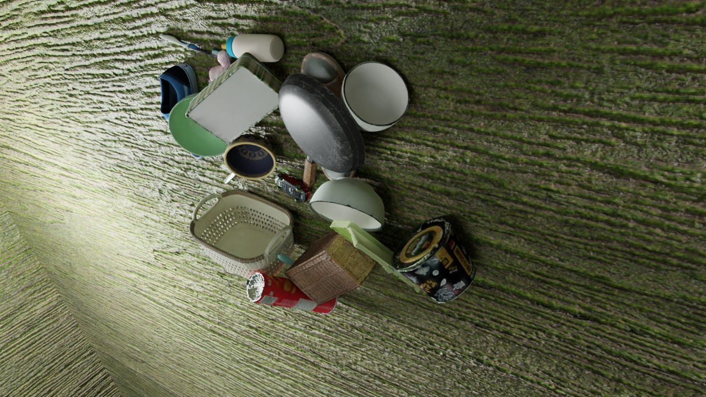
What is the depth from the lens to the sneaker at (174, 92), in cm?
118.3
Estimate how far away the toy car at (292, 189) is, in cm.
113.8
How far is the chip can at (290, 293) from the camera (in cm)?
120.6
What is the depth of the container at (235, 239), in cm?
123.0
